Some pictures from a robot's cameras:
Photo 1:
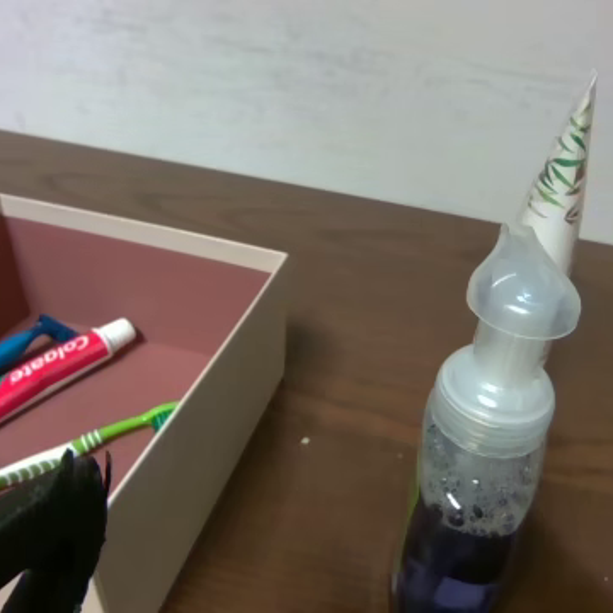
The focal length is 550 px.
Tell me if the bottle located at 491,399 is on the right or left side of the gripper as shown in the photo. right
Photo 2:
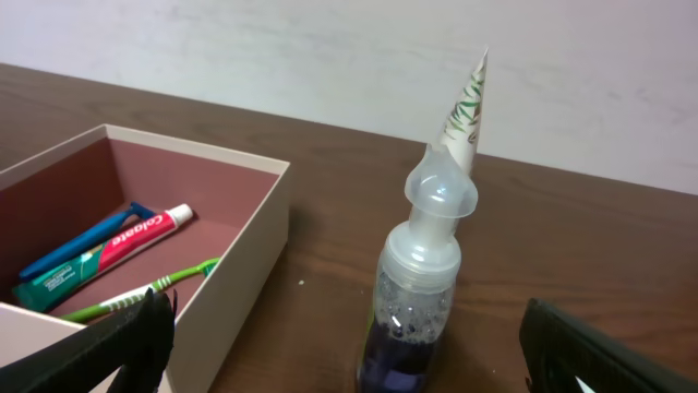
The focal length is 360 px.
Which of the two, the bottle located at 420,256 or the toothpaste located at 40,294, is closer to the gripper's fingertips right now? the bottle
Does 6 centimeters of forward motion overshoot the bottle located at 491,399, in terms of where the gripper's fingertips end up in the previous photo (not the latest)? no
